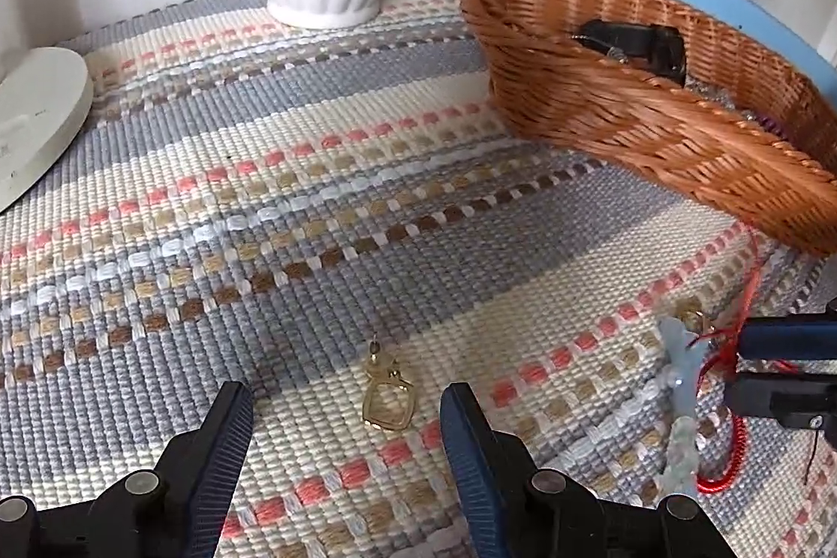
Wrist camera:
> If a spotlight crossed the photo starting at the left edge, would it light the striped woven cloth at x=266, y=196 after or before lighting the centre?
Before.
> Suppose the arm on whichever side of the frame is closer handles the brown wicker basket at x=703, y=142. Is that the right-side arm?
Yes.
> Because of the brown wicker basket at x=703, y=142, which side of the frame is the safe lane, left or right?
Left.
